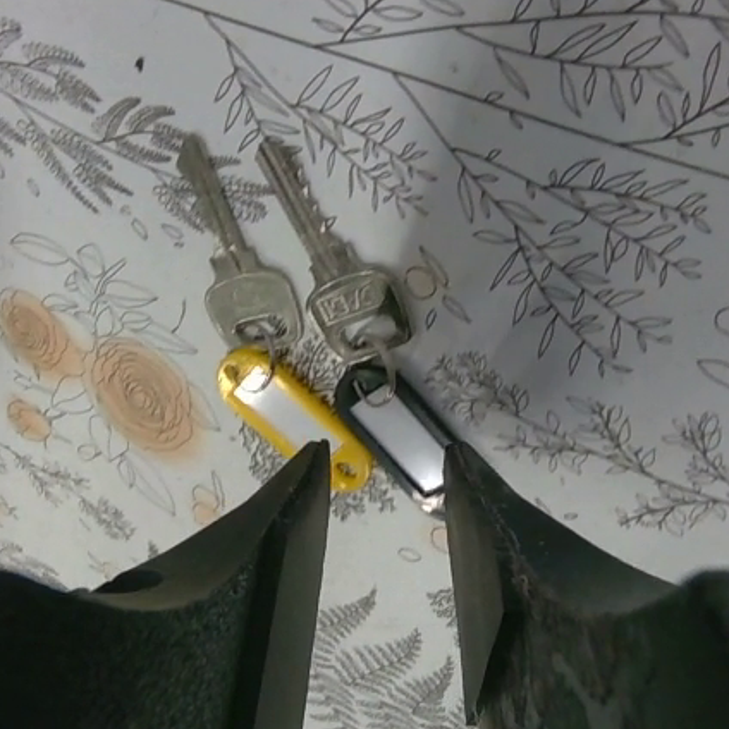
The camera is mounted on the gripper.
Is the yellow-tagged key at 279,406 inside the sphere of radius 2.7 inches centered on the gripper fingertips?
Options: No | Yes
Answer: Yes
Straight-line from the fingertips, is the black-tagged key at 403,432 further than 2 inches away?
Options: Yes | No
Answer: No
